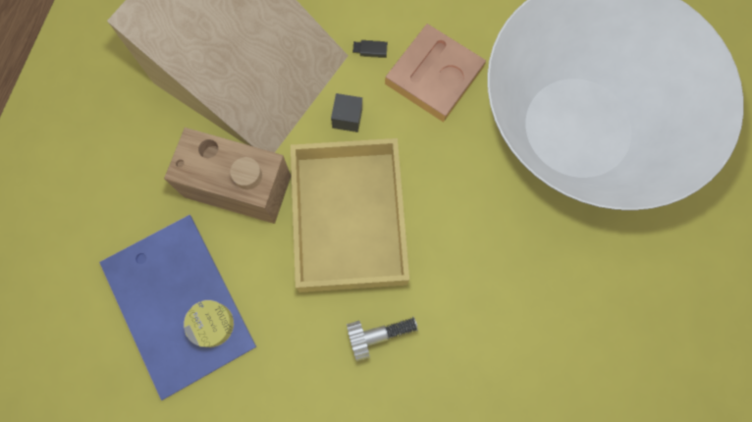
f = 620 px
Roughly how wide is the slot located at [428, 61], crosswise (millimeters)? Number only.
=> 12
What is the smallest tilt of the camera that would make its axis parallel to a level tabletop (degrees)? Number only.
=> 76
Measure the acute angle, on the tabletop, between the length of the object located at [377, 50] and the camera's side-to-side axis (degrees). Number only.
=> 4
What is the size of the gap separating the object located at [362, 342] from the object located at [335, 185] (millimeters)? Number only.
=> 35
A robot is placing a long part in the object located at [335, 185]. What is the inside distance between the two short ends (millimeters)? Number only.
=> 142
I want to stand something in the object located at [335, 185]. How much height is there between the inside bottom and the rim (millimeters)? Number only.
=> 37
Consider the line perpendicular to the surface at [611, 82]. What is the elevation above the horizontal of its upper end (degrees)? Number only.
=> 33
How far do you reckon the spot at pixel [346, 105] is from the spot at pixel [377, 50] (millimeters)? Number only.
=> 89
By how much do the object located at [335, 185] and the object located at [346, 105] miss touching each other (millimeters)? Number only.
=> 25
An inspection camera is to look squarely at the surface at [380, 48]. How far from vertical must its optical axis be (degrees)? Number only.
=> 1
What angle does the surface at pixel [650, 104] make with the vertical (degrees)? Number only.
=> 33
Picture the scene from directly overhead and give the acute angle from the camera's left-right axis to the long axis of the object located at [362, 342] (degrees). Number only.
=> 16
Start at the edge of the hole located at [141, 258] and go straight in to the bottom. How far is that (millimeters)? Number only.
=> 5
